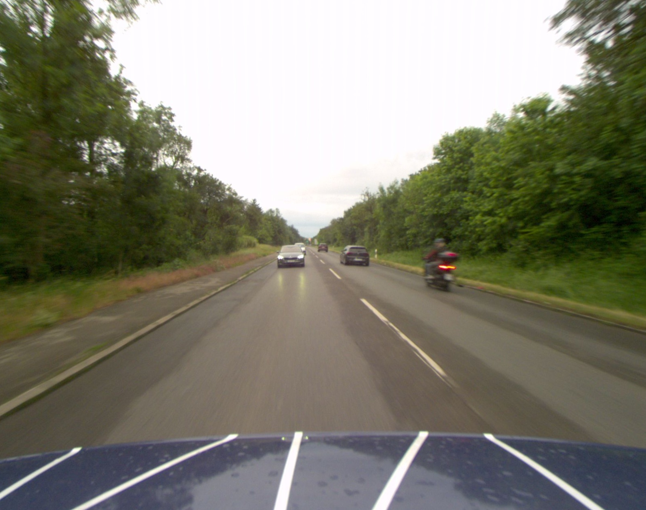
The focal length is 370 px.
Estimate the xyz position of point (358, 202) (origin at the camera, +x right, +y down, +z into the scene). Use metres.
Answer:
(5.77, -8.79, 61.92)

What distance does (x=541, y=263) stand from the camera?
1581 cm

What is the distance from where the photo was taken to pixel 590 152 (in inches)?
600

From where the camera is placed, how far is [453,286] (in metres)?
10.9

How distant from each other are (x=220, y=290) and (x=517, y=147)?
16.1 m

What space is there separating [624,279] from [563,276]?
1.62 meters

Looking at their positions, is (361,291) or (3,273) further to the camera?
(361,291)

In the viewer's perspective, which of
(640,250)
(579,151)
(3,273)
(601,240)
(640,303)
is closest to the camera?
(3,273)

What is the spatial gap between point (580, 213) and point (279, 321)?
12.5 metres

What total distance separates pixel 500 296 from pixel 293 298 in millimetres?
6237

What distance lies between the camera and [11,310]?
6.58 metres

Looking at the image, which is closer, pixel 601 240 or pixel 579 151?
pixel 601 240

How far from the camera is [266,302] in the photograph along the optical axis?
1046 centimetres

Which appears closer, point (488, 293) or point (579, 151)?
point (488, 293)

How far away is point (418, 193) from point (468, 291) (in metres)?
19.0

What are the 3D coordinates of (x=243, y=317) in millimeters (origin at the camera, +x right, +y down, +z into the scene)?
(-1848, 1424, 8415)

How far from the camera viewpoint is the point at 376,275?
18.6 metres

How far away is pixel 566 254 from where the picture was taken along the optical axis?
51.5 feet

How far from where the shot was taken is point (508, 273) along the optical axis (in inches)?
638

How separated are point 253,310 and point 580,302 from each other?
9.48 m

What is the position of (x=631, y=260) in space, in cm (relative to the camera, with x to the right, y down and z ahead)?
(944, 16, 1204)

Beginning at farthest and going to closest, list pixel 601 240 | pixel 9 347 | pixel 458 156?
pixel 458 156
pixel 601 240
pixel 9 347

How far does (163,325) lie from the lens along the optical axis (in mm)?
7308
